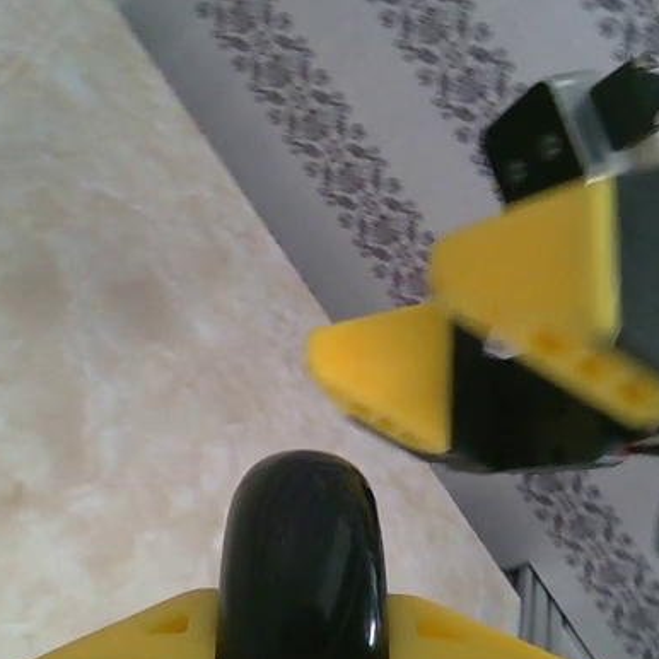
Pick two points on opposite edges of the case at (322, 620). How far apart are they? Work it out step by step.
Physical span ≈ 1.8 cm
Endpoints: (219, 620), (386, 620)
Span in the image = 386 − 219 = 167 px
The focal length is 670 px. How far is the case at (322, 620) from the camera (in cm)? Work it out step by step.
Distance = focal length × physical span / span in the image = 670 × 1.8 / 167 = 7.2 cm
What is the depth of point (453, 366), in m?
0.246
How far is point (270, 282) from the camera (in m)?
0.559
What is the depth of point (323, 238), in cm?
66.6
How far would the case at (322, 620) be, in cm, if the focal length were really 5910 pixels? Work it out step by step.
Distance = focal length × physical span / span in the image = 5910 × 1.8 / 167 = 63.7 cm
